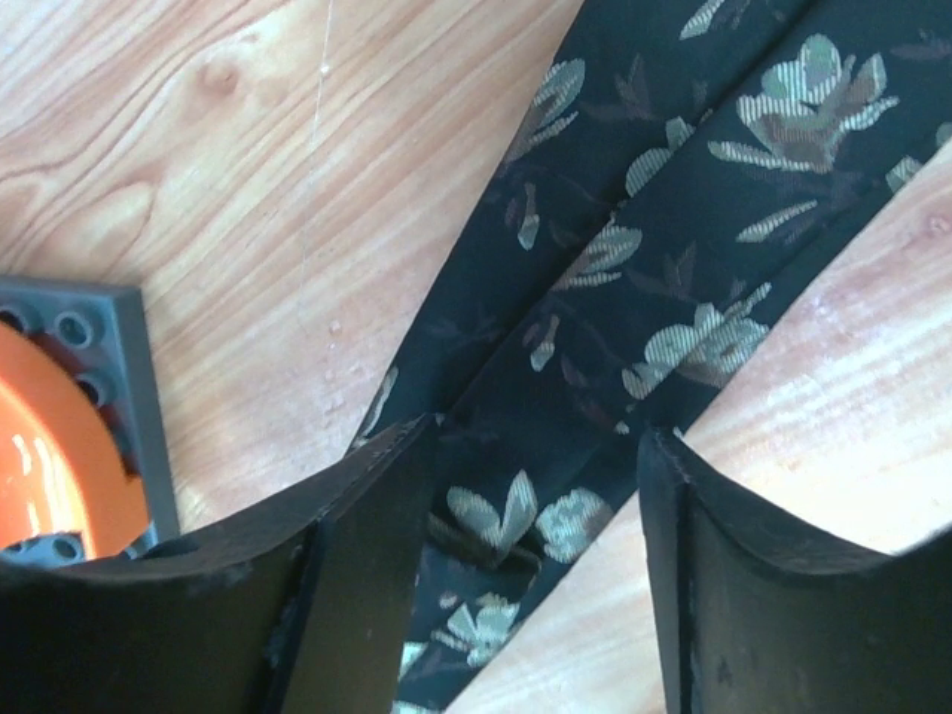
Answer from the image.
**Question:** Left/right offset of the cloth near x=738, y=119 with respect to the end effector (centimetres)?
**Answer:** 4 cm to the right

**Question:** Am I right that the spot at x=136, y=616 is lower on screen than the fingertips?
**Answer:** yes

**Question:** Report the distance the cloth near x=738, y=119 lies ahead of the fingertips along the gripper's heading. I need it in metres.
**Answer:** 0.03 m

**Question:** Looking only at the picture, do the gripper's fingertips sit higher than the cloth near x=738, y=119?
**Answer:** no

